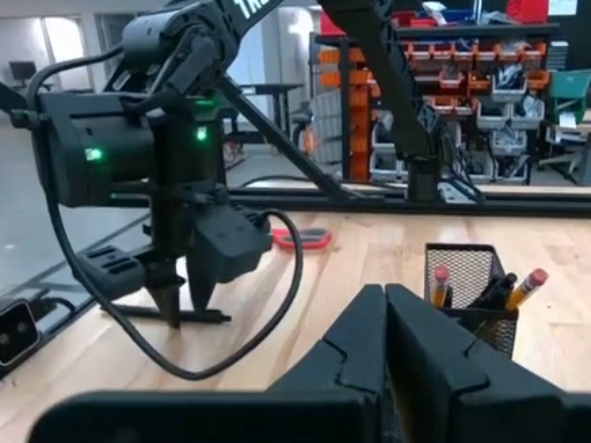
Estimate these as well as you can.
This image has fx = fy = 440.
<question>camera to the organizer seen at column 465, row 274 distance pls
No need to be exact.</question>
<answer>Approx. 33 centimeters</answer>
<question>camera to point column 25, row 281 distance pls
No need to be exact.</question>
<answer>Approx. 237 centimeters</answer>
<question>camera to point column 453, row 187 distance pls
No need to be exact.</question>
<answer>Approx. 73 centimeters</answer>
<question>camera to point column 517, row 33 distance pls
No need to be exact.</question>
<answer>Approx. 194 centimeters</answer>
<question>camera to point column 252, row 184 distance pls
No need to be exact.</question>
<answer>Approx. 86 centimeters</answer>
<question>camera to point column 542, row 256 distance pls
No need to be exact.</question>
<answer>Approx. 52 centimeters</answer>
